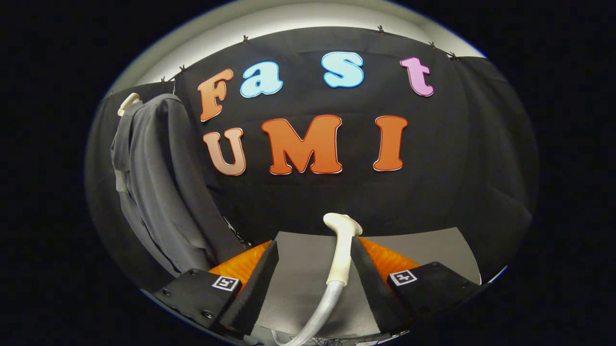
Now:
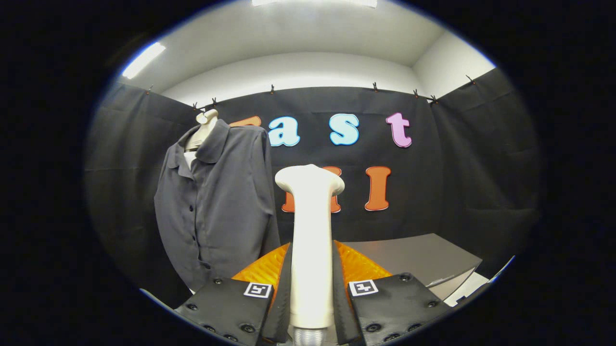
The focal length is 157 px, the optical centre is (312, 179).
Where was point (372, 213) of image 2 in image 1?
[382, 174]
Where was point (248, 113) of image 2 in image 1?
[218, 68]
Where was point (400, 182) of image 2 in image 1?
[418, 138]
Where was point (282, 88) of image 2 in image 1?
[257, 36]
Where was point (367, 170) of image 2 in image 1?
[378, 119]
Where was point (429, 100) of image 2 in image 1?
[449, 55]
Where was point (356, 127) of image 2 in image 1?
[359, 66]
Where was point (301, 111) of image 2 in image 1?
[282, 53]
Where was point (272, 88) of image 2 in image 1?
[245, 38]
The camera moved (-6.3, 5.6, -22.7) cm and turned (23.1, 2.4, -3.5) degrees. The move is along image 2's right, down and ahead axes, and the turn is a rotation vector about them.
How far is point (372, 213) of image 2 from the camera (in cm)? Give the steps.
Same point in image 1: (382, 174)
Lens distortion: too large to triangulate
Estimated depth ≈ 96.4 cm
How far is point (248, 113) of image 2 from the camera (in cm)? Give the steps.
Same point in image 1: (218, 68)
Lens distortion: too large to triangulate
Estimated depth ≈ 104.2 cm
